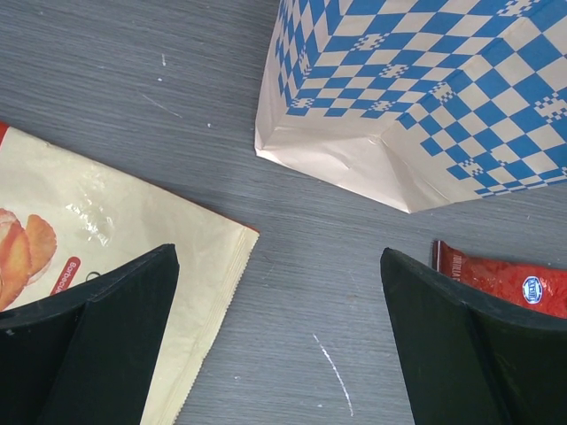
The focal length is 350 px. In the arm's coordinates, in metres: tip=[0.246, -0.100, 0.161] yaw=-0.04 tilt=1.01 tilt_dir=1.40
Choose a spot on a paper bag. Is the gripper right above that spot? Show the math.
Paper bag: at (418, 105)
Going straight down, the gripper lands at: (246, 252)
Offset right in the image: about 0.084 m
Offset up in the image: about 0.084 m
Image right, in the arm's axes = (cos(yaw), sin(yaw)) = (cos(-0.04), sin(-0.04)) = (0.999, -0.040)
Image up, in the arm's axes = (-sin(yaw), cos(yaw)) = (0.040, 0.999)
Move = offset right * image right + offset up * image up = 0.084 * (0.999, -0.040) + 0.084 * (0.040, 0.999) = (0.087, 0.081) m
Target = tip + move = (0.246, -0.100) + (0.087, 0.081) = (0.333, -0.019) m
Length of the move = sqrt(0.087^2 + 0.081^2) = 0.119 m
Lined up (within 0.02 m)? 0.119 >= 0.02, so no
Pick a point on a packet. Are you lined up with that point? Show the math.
Packet: at (532, 287)
Going straight down, the gripper lands at: (246, 252)
Offset right in the image: about 0.250 m
Offset up in the image: about -0.028 m
Image right, in the arm's axes = (cos(yaw), sin(yaw)) = (cos(-0.04), sin(-0.04)) = (0.999, -0.040)
Image up, in the arm's axes = (-sin(yaw), cos(yaw)) = (0.040, 0.999)
Move = offset right * image right + offset up * image up = 0.250 * (0.999, -0.040) + (-0.028) * (0.040, 0.999) = (0.249, -0.038) m
Target = tip + move = (0.246, -0.100) + (0.249, -0.038) = (0.495, -0.138) m
Length of the move = sqrt(0.249^2 + (-0.038)^2) = 0.252 m
Lined up (within 0.02 m)? 0.252 >= 0.02, so no
